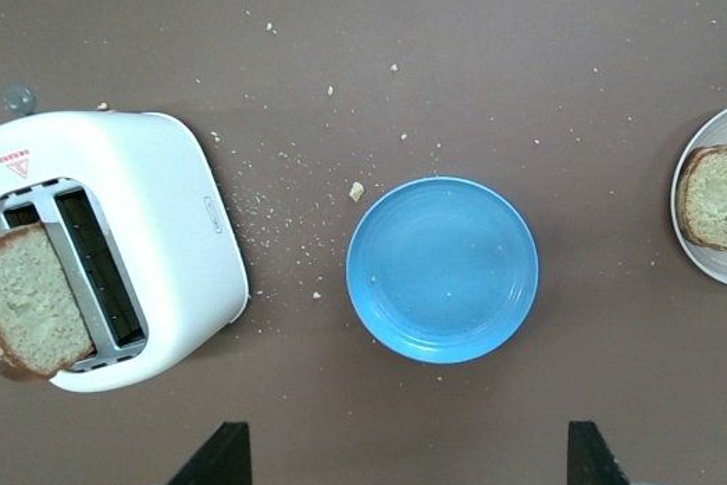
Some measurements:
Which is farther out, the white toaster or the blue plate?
The blue plate is farther.
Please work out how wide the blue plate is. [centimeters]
It's about 19.7 cm across.
